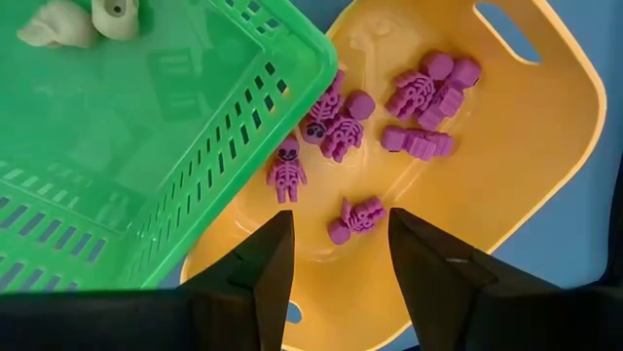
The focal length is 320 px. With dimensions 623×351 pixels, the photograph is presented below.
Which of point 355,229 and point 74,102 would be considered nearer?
point 74,102

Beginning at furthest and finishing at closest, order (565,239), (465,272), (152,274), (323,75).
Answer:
(565,239) → (152,274) → (323,75) → (465,272)

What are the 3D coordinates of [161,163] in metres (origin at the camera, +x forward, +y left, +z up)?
(0.148, 0.070, 0.005)

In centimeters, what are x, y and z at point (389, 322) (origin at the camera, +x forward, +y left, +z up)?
(14.9, -3.8, -7.0)

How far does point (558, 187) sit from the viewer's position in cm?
12.0

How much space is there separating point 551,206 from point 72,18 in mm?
270

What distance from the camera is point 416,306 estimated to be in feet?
0.281

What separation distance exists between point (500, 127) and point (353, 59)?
7.3 centimetres

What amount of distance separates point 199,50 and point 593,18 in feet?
0.608

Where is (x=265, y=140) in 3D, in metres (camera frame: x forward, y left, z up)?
(0.096, 0.013, 0.010)

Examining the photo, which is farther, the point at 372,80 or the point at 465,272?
the point at 372,80

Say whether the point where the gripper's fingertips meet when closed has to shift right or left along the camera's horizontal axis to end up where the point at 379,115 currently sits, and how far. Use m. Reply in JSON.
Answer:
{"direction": "right", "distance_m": 0.023}

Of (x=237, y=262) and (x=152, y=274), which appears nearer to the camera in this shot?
(x=237, y=262)

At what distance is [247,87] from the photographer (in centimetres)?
13.3

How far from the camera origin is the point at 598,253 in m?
0.236

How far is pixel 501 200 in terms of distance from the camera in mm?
134

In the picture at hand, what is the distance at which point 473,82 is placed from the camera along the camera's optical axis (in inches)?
5.55

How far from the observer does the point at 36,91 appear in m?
0.126

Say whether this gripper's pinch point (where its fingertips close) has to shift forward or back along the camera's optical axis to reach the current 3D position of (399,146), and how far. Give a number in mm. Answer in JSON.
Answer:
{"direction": "forward", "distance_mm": 46}

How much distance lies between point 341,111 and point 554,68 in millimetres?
80

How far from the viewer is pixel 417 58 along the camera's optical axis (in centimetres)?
14.4

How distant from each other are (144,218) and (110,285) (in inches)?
1.28

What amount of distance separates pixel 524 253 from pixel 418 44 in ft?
0.575

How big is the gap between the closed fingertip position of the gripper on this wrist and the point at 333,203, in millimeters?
64

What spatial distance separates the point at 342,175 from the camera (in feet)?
0.545

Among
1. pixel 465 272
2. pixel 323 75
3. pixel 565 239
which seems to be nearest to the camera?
pixel 465 272

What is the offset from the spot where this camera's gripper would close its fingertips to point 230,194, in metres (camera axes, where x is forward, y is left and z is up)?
(-0.007, 0.036, 0.012)
